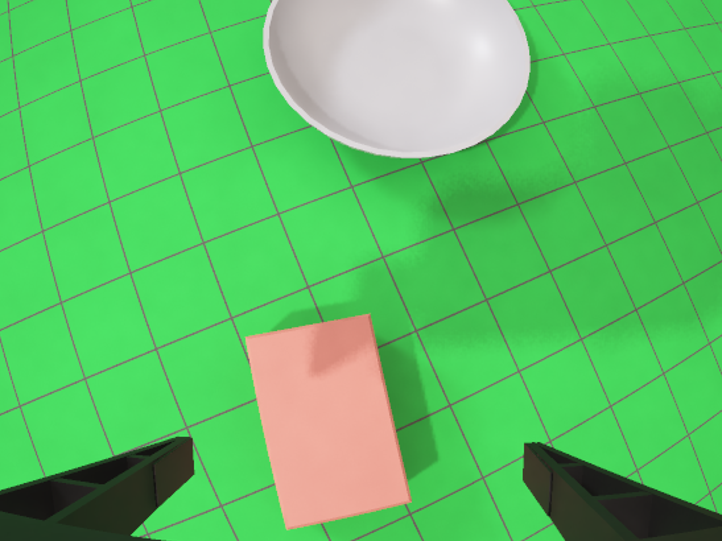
farther of the point at (159, 152) and the block near (328, 421)	The point at (159, 152)
the bowl near (396, 54) z distance from camera	33cm
est. distance the point at (54, 148) to the block near (328, 421)	22cm
distance from camera to the point at (52, 355)	27cm
3D dist the bowl near (396, 54) to the point at (543, 243)	14cm
depth to the point at (231, 355)	28cm
camera range to the point at (21, 81)	31cm
sensor-to-point at (543, 243) distance	32cm
